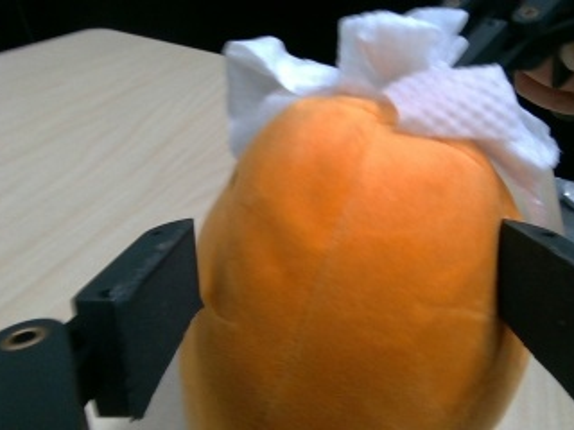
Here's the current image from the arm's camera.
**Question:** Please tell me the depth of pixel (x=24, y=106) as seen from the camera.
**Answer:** 14.5 inches.

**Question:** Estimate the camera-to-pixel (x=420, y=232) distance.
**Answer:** 3.2 inches.

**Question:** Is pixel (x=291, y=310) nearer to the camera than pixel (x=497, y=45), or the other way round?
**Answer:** Pixel (x=291, y=310).

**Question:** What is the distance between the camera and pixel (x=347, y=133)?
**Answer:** 3.5 inches.

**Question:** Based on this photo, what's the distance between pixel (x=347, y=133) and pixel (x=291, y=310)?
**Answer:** 1.6 inches.

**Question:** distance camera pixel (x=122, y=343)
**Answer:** 2.5 inches.

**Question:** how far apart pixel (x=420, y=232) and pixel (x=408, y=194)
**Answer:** 0.3 inches.

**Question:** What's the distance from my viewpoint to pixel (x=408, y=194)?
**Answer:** 3.3 inches.

